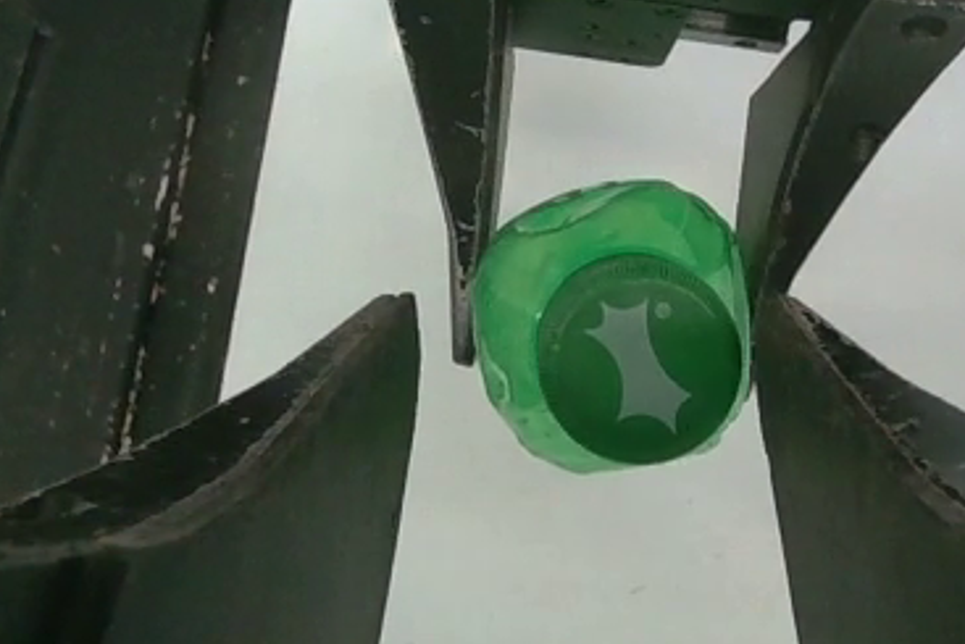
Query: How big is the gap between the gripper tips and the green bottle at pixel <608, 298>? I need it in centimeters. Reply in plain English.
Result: Straight-line range from the fingertips to the green bottle at pixel <608, 298>: 0.4 centimetres.
